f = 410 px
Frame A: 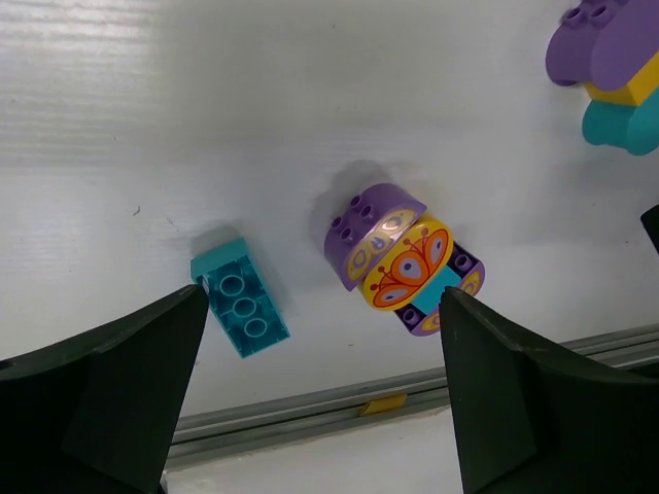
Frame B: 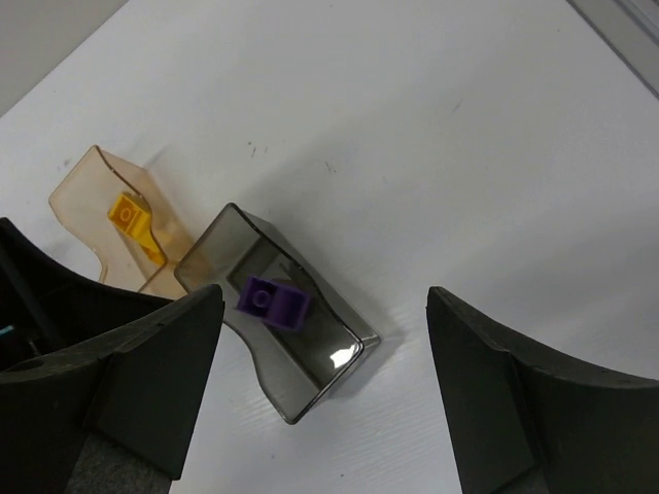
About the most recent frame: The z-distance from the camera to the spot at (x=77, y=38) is 53 centimetres.
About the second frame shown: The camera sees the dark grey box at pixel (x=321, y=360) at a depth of 34 centimetres.
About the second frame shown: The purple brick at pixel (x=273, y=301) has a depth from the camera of 33 centimetres.
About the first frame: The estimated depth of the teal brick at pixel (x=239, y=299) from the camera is 22 centimetres.
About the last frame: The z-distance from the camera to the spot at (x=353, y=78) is 38 centimetres.
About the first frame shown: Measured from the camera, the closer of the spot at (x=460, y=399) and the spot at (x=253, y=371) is the spot at (x=460, y=399).
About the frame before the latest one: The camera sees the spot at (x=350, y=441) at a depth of 33 centimetres.
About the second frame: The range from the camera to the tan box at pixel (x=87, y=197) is 43 centimetres.
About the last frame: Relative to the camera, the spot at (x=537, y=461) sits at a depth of 7 centimetres.
